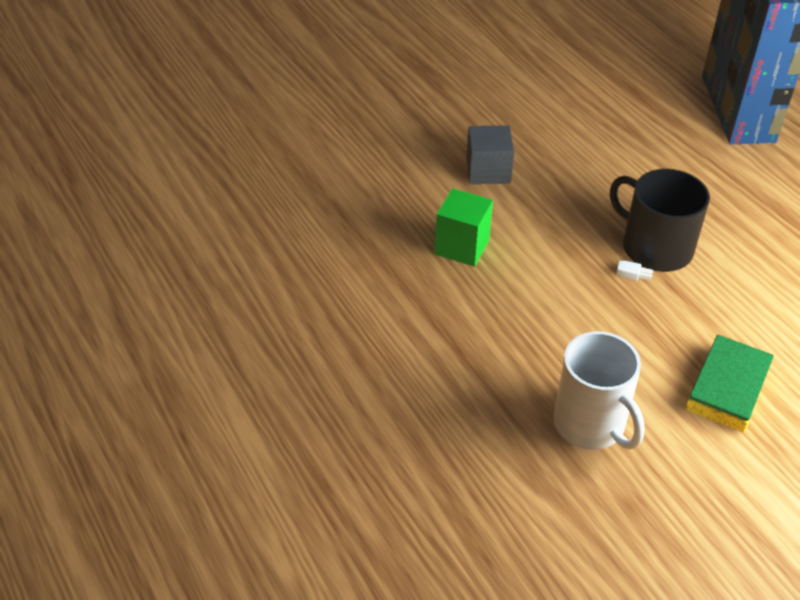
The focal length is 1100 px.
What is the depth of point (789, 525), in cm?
109.6
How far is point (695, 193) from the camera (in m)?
1.33
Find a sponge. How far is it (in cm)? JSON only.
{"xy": [730, 383], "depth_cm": 118.5}
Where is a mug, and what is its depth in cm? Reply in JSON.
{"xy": [596, 406], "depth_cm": 110.3}
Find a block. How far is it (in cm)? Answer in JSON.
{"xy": [463, 227], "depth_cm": 129.9}
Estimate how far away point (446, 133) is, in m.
1.51
